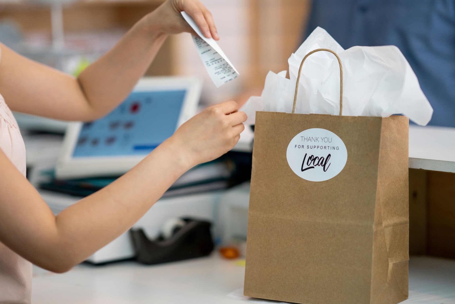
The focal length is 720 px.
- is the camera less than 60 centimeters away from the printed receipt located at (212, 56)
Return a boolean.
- False
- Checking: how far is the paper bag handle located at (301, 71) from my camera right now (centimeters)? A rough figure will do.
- It's about 112 centimeters away.
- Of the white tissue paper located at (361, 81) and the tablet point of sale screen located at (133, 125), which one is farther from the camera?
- The tablet point of sale screen is more distant.
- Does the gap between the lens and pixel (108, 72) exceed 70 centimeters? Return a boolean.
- True
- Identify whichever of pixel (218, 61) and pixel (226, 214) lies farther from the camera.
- The farther one is pixel (226, 214).
